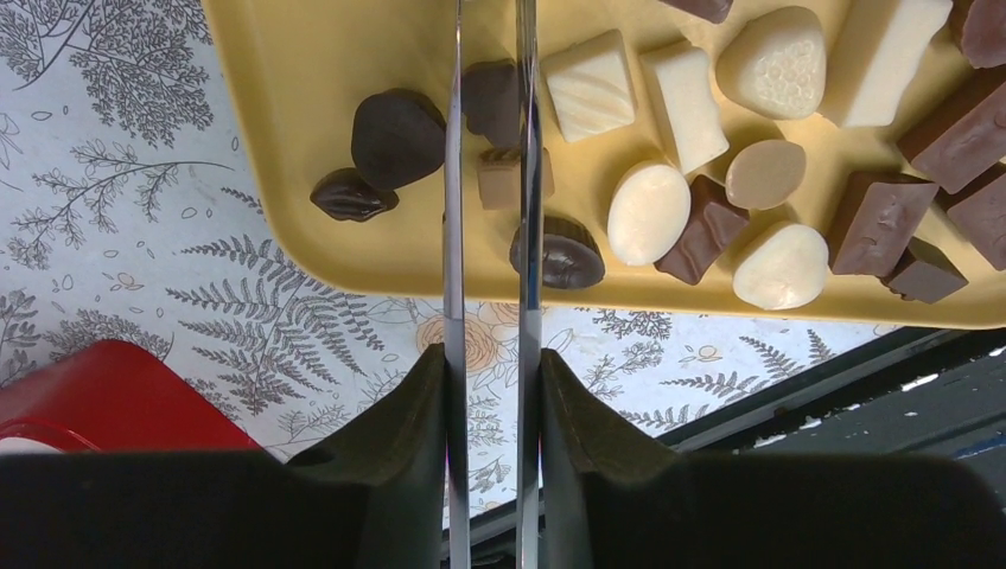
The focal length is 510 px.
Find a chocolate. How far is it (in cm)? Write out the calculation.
Pixel: (885, 202)
Opposite edges: (859, 274), (897, 173)
Apparent size = √((897 − 859)² + (274 − 173)²) = 108 px
Actual size ≈ 3.6 cm
Distance from the camera = focal length × actual size / apparent size = 510 × 3.6 / 108 = 17.0 cm
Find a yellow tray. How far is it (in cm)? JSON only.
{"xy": [316, 53], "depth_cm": 16.9}
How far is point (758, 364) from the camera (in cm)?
23.5
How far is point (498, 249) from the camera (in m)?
0.21
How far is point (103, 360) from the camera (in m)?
0.25
